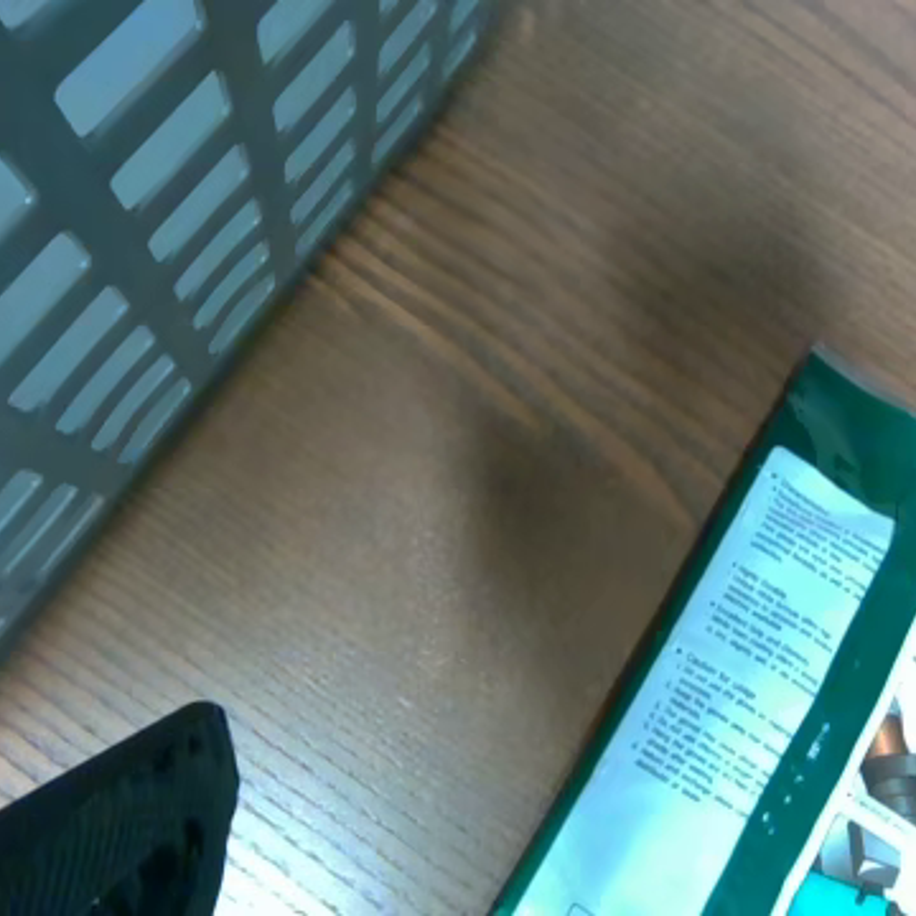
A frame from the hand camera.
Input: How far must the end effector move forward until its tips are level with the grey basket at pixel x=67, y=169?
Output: 5.2cm along the approach axis.
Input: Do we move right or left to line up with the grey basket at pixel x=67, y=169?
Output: Hmm, left.
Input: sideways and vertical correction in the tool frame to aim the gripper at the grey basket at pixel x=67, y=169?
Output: Move the gripper 7.3cm left and 5.8cm up.
